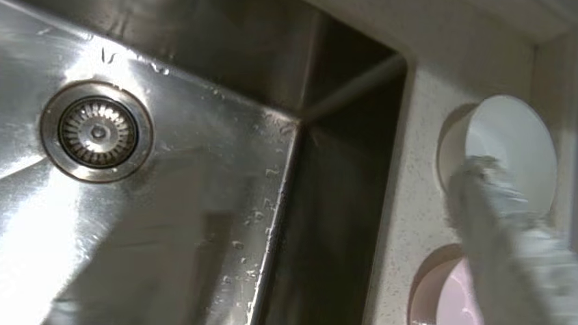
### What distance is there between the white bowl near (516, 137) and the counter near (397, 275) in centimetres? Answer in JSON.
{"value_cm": 18.7}

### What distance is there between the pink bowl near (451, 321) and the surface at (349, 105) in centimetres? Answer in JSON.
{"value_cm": 25.7}

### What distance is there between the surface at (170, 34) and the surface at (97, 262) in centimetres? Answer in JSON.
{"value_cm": 26.4}

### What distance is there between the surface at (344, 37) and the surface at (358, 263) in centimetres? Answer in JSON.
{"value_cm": 21.8}

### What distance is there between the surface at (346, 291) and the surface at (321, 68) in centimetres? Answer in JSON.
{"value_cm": 24.3}

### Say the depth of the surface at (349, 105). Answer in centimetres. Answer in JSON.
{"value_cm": 51.3}

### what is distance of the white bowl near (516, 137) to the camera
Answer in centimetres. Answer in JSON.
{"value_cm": 43.3}

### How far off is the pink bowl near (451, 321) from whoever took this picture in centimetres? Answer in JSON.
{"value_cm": 38.3}

